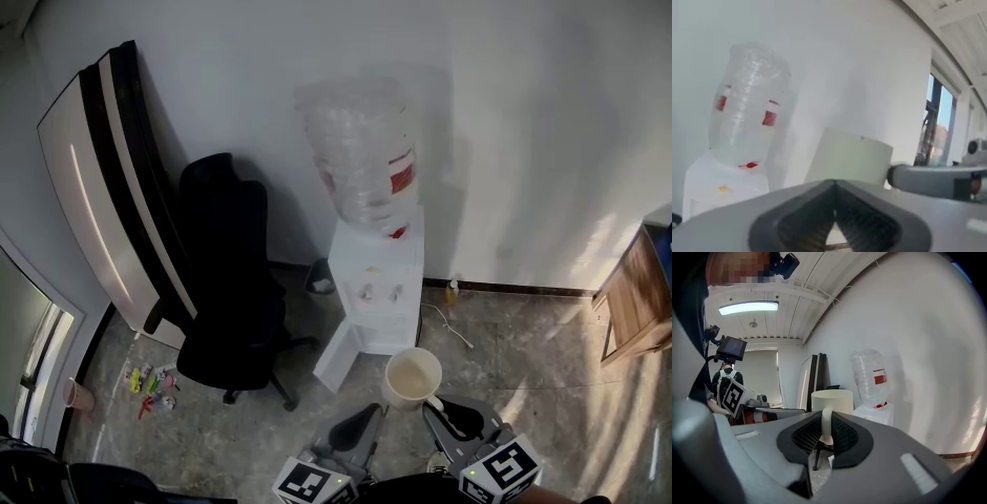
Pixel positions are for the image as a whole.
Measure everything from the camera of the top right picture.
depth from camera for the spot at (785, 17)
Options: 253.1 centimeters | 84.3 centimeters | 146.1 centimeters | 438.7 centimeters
84.3 centimeters
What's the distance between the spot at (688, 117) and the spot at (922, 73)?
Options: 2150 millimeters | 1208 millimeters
2150 millimeters
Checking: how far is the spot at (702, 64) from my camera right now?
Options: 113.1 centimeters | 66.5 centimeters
66.5 centimeters
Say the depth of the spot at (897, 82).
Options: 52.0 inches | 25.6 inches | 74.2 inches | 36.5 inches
52.0 inches
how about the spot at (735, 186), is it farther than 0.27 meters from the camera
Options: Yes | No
Yes
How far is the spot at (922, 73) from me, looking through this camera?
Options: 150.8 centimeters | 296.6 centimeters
150.8 centimeters
